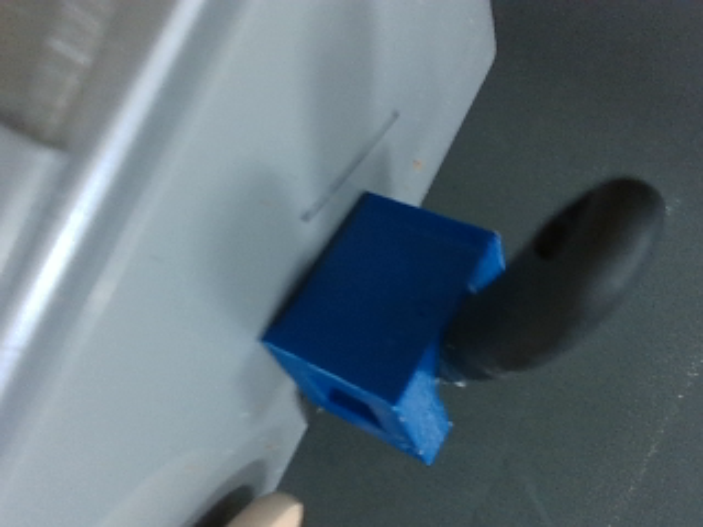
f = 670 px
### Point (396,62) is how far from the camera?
~0.161 m

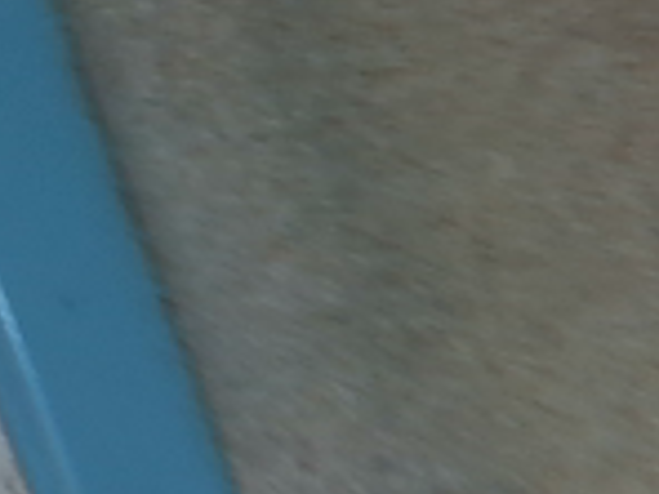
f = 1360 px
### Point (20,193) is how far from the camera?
~0.180 m

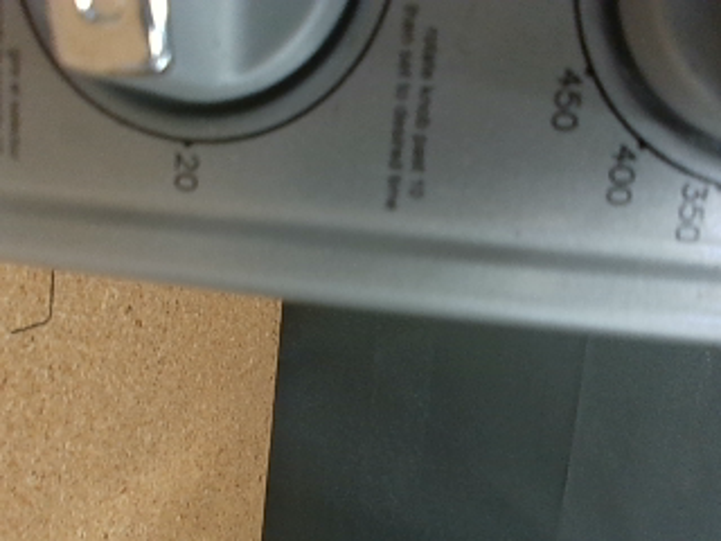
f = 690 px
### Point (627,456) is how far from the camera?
~0.408 m

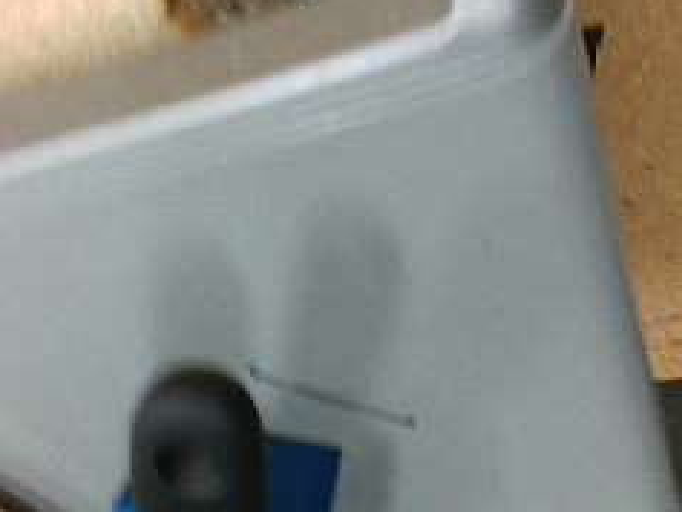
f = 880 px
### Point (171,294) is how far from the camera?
~0.216 m

